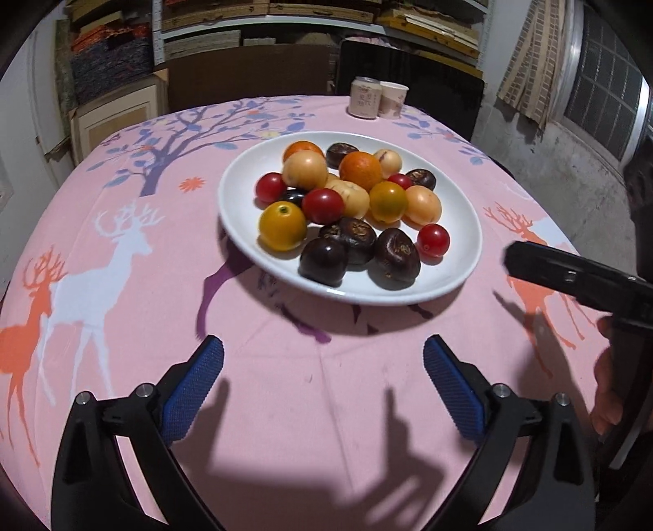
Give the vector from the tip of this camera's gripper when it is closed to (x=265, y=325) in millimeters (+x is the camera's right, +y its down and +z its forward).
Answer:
(-39, 4, 37)

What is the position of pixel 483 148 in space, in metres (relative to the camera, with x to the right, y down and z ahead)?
(1.135, -0.850, 1.349)

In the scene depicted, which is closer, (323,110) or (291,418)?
(291,418)

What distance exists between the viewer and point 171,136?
1.158ft

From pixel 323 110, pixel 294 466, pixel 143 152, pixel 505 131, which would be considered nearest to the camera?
pixel 294 466

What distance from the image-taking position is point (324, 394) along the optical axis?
142 millimetres

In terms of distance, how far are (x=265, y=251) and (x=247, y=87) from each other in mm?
1241

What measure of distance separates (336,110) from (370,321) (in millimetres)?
497

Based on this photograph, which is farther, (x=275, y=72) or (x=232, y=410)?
(x=275, y=72)

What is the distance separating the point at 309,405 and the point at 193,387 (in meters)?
0.080

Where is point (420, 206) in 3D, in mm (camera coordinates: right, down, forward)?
(93, -60, 221)

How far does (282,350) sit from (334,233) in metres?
0.091

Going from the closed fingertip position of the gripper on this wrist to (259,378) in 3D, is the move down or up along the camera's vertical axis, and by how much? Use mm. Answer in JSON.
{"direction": "down", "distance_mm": 34}

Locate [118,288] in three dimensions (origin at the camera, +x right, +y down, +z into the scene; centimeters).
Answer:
(-17.7, 1.6, 16.4)

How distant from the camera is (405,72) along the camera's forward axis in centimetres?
105.9

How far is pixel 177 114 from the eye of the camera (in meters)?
0.438

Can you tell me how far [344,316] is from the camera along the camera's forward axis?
7.02 inches

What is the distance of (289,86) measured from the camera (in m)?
1.030

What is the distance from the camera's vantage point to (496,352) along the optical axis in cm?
16.5

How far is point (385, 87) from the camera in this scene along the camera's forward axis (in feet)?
1.394

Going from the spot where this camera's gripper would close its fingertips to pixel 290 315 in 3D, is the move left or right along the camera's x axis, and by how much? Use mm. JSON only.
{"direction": "left", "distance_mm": 23}

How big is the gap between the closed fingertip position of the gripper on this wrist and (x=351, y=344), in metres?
0.043

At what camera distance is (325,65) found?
3.216 ft

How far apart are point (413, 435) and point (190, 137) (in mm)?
495

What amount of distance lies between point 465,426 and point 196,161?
1.246 ft

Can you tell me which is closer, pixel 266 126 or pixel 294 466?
pixel 294 466

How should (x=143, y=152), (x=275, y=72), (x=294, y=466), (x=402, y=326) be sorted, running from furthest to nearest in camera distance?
(x=275, y=72), (x=143, y=152), (x=402, y=326), (x=294, y=466)
